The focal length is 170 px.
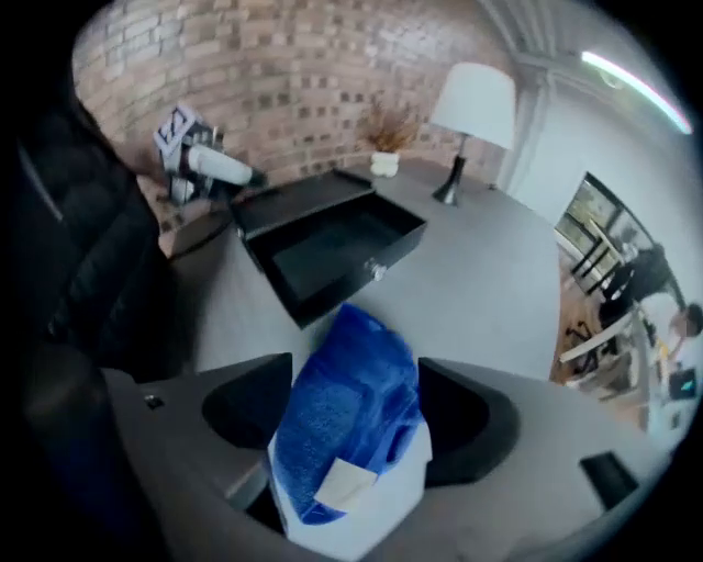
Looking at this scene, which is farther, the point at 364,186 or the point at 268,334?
the point at 364,186

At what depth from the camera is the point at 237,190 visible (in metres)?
0.236

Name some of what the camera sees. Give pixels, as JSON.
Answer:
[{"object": "cloth", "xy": [345, 417]}]

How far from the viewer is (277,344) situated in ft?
0.612

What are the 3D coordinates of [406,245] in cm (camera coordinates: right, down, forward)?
(8.7, -5.3, 25.4)

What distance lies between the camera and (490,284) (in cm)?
24.1

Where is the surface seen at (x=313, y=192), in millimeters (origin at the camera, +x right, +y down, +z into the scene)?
(-70, -155, 275)

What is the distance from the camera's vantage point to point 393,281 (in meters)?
0.245

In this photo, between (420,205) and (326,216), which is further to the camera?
(420,205)

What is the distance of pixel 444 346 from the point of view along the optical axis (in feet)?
0.595

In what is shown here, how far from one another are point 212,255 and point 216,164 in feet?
0.674

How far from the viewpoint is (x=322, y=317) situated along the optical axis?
0.687 ft

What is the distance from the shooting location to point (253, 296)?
0.227m

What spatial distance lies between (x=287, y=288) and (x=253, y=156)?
1.966ft

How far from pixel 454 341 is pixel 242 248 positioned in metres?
0.395

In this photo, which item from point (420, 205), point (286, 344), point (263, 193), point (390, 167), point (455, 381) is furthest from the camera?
point (390, 167)

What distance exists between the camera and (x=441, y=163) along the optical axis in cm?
112.1

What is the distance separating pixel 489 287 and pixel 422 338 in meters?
0.169
